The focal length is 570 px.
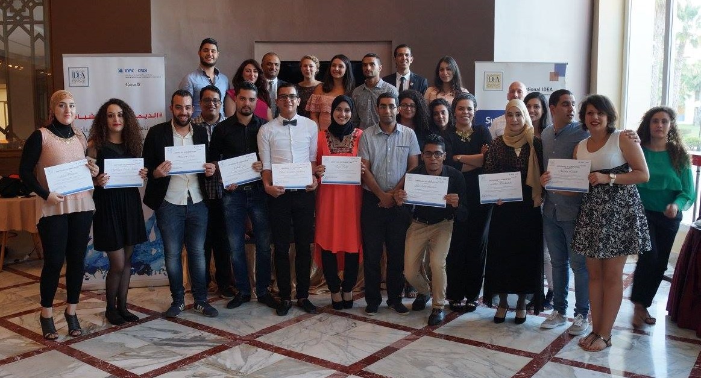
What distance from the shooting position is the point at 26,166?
3.56 meters

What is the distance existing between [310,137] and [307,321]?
1.32 metres

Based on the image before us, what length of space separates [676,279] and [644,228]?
974 millimetres

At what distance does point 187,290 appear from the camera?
16.5 ft

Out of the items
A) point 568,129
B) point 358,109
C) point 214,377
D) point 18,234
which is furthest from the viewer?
point 18,234

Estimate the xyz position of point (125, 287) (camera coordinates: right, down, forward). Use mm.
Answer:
(-1610, 704, 4117)

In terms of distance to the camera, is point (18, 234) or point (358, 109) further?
point (18, 234)

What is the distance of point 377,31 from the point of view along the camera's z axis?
655 centimetres

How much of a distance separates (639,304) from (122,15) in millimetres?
5586

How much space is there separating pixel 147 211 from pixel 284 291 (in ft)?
5.67

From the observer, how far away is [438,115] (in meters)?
4.18

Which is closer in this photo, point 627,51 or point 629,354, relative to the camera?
point 629,354

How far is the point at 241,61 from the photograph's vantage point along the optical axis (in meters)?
6.45

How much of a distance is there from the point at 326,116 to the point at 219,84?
1135 mm

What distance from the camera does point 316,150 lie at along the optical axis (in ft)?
13.9

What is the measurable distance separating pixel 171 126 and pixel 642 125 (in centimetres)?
327

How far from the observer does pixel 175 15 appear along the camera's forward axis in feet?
20.4

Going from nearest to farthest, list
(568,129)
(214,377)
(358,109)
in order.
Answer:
(214,377), (568,129), (358,109)

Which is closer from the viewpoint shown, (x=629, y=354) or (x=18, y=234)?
(x=629, y=354)

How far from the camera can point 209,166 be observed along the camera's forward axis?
400 centimetres

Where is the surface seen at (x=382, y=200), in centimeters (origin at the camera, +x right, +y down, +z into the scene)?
(22, 8, 404)

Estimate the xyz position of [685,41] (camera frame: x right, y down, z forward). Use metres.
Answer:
(3.67, -1.61, 6.29)

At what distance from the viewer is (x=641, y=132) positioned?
395 centimetres
